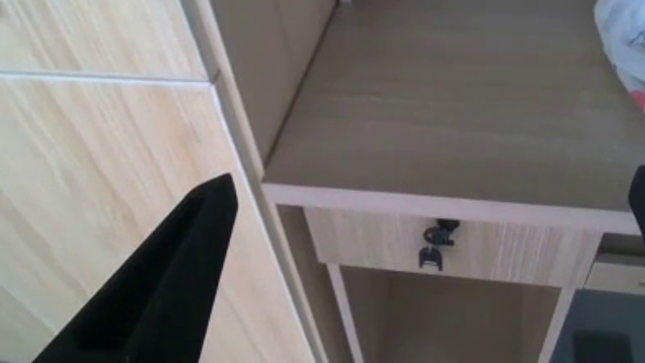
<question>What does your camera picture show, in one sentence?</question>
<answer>It shows wood-grain furniture with a drawer and an open space below it, seen past dark gripper fingers.</answer>
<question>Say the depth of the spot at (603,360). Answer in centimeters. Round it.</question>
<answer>~90 cm</answer>
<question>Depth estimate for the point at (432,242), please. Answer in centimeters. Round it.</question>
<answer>~49 cm</answer>
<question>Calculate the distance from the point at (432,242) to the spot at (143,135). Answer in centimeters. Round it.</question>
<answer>~27 cm</answer>
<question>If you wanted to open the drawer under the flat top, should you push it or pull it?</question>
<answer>Pull</answer>
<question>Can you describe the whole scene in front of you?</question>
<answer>I'm looking at light wood-grain furniture, with a large panelled surface on the left and a flat top beside it. Below the flat top is a drawer front with small black hardware on it, and an open compartment sits underneath. Dark gripper parts show at the edges of the view, and some pale fabric-like material is at the upper right.</answer>
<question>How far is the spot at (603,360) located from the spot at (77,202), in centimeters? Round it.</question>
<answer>~87 cm</answer>
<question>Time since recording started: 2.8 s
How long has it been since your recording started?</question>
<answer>It has been 2.8 seconds since the recording started.</answer>
